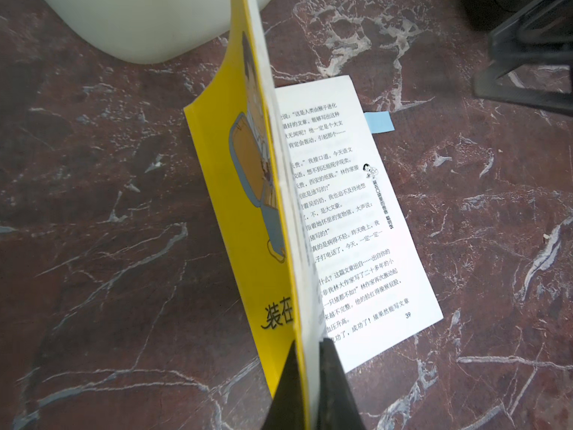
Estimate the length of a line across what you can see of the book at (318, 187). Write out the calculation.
Actual size ≈ 15.2 cm
Opposite edges: (219, 226), (382, 162)
Apparent size = √((382 - 219)² + (226 - 162)²) = 175 px
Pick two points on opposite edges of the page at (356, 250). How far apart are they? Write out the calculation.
Actual size ≈ 22.5 cm
Opposite edges: (292, 85), (393, 344)
Apparent size = √((393 - 292)² + (344 - 85)²) = 278 px
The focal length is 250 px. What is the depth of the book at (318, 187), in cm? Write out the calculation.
Distance from the camera = focal length · actual size / apparent size = 250 · 15.2 / 175 = 21.7 cm
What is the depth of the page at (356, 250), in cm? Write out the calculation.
Distance from the camera = focal length · actual size / apparent size = 250 · 22.5 / 278 = 20.2 cm
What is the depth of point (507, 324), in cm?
24.2
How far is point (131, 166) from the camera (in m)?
0.182
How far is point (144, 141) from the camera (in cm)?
18.7
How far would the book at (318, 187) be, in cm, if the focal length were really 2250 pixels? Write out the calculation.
Distance from the camera = focal length · actual size / apparent size = 2250 · 15.2 / 175 = 195.4 cm
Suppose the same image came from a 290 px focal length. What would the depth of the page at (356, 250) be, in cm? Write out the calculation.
Distance from the camera = focal length · actual size / apparent size = 290 · 22.5 / 278 = 23.5 cm
